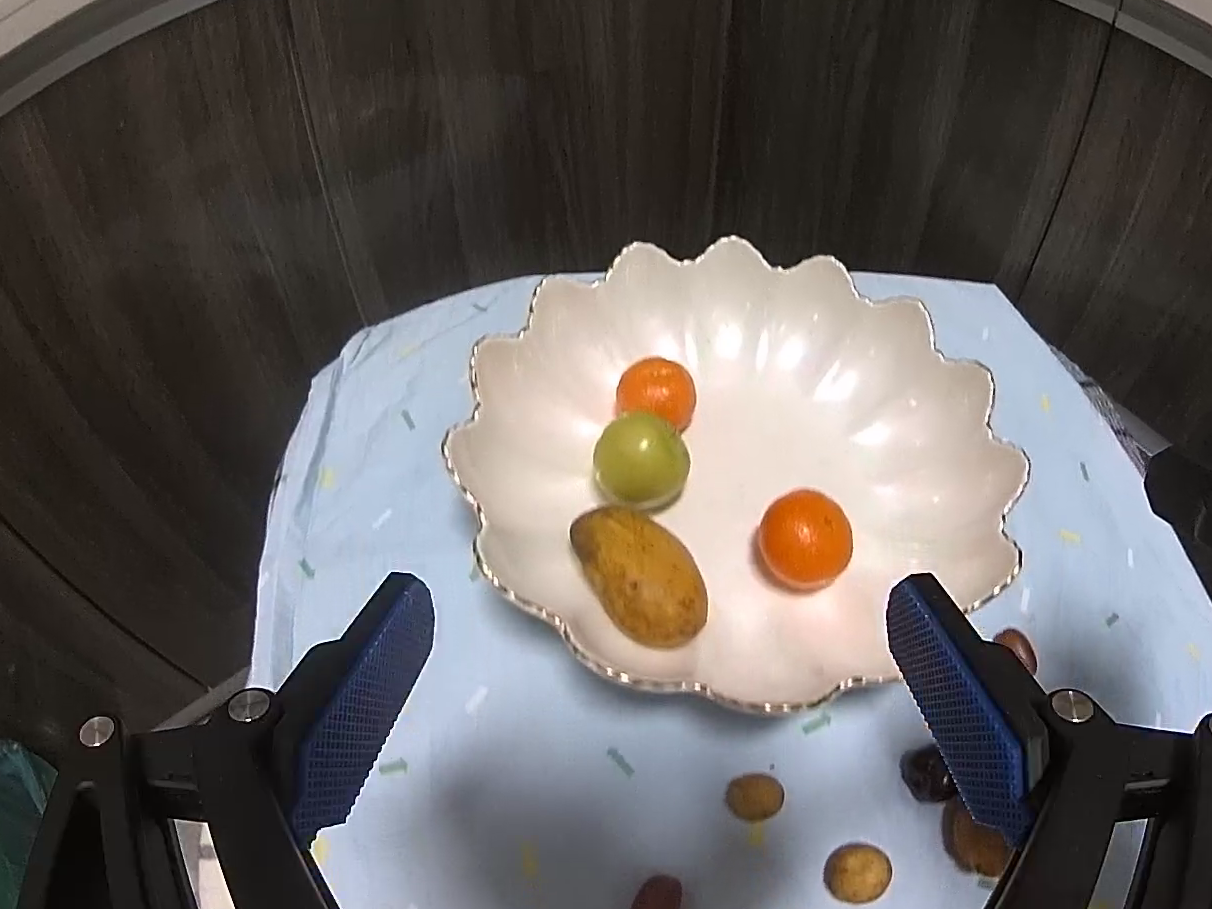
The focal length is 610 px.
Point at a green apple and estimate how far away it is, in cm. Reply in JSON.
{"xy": [640, 459], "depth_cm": 29.1}
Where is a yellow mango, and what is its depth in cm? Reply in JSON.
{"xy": [640, 577], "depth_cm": 24.7}
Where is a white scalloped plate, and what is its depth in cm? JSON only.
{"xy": [918, 372], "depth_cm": 34.1}
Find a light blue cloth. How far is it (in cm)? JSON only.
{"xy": [368, 452], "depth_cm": 33.7}
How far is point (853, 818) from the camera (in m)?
0.215
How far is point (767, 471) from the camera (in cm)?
33.9
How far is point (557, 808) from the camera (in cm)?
21.7
